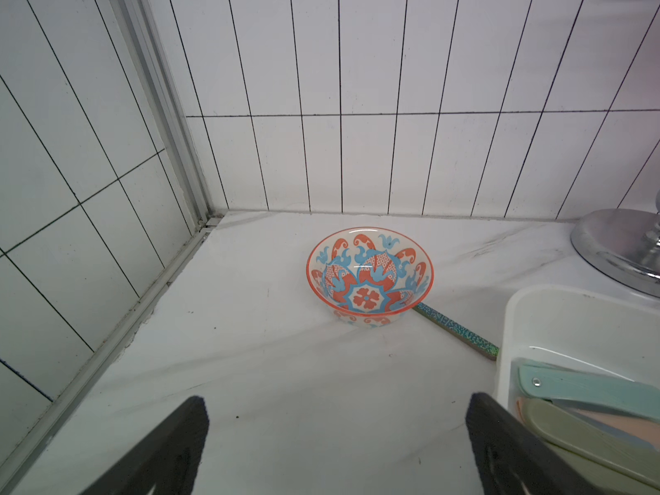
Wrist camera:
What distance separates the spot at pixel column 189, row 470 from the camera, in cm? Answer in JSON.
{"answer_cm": 8.4}
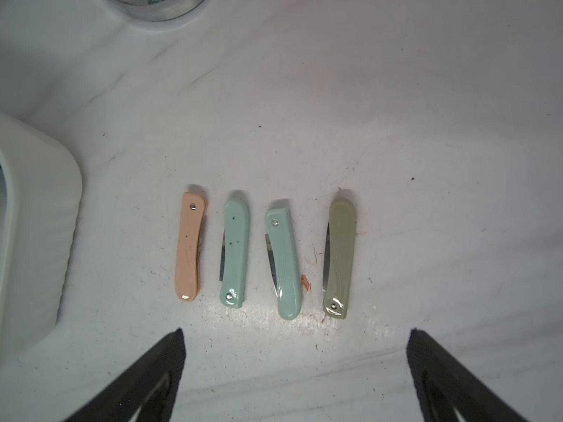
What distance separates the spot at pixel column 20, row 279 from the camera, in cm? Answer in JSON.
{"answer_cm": 21.6}
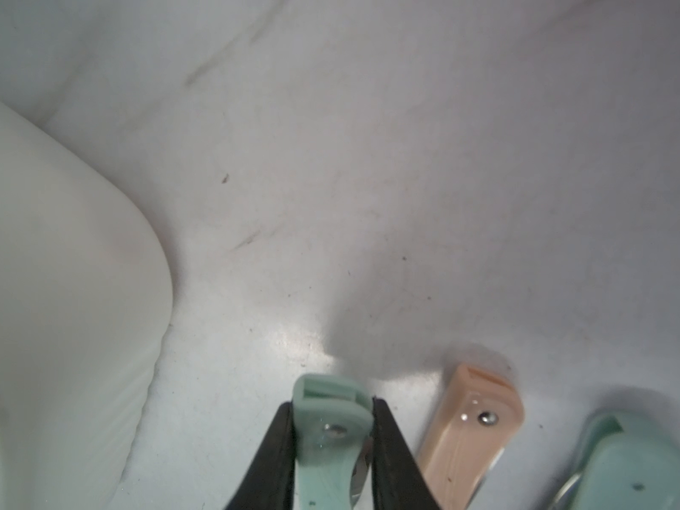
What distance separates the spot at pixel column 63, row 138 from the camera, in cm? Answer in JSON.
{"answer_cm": 11.3}
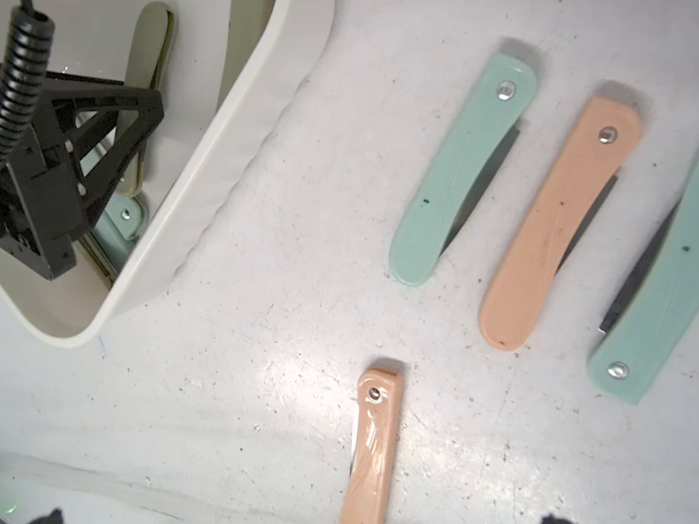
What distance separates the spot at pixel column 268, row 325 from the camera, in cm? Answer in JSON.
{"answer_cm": 26.8}
